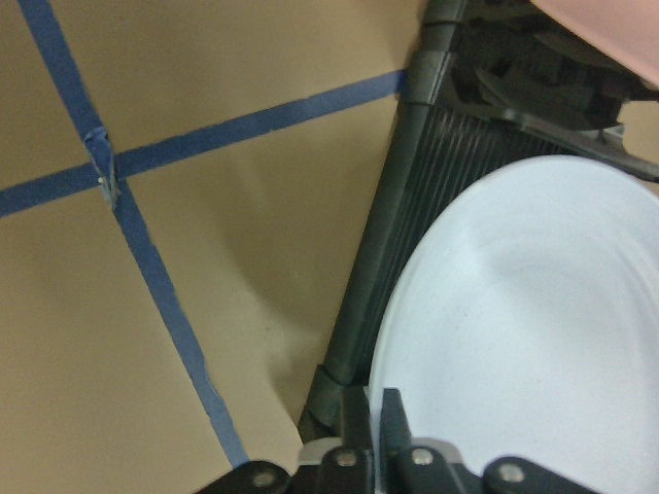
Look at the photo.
1. Can you tell how far point (113, 438) is from the camera?
0.222 m
2. What distance is point (560, 313) from the camera at?
0.198 m
3. Estimate how far point (395, 250) lies from point (113, 438) in the physical scene.
0.158 m
4. I'd like the distance from the camera to point (173, 45).
0.188 m
5. What's the distance from my viewpoint to point (319, 101)?
0.212 m
6. How far is point (471, 369) from where the picture was taken?
0.189 m
